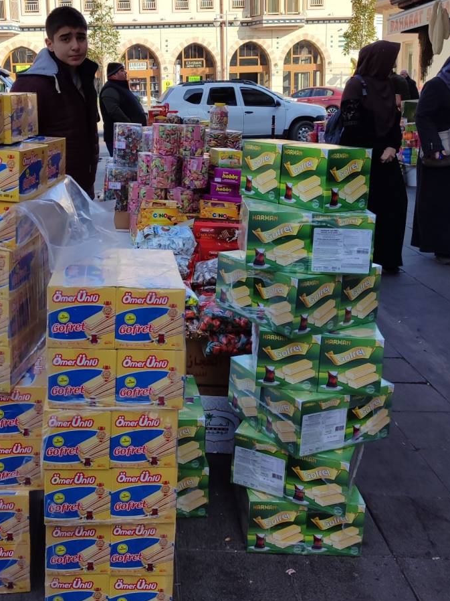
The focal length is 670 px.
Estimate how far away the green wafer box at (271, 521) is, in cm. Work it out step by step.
Edges: (240, 521), (306, 521)
Physical size ≈ 26.2 cm
Size in pixels = 306 − 240 = 66 px
Depth = focal length × physical size / size in pixels = 670 × 26.2 / 66 = 266.0 cm
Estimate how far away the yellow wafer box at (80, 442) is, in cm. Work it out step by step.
Edges: (42, 438), (110, 438)
Physical size ≈ 22.7 cm
Size in pixels = 110 − 42 = 68 px
Depth = focal length × physical size / size in pixels = 670 × 22.7 / 68 = 223.7 cm
